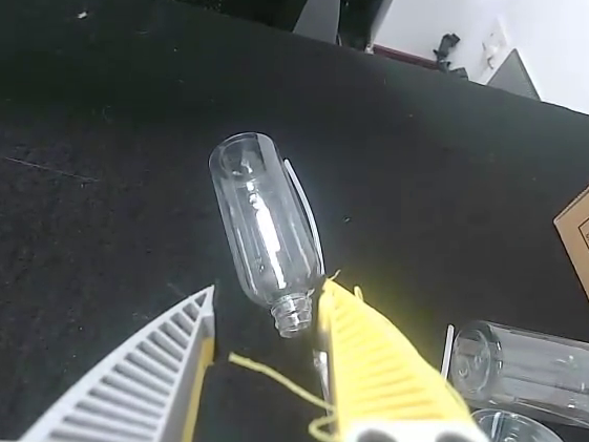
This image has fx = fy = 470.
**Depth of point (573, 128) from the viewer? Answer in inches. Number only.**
17.9

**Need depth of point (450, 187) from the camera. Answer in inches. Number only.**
14.4

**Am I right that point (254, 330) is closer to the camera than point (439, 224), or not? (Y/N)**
Y

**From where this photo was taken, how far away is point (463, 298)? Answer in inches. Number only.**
11.5

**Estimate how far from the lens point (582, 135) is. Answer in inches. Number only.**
17.6

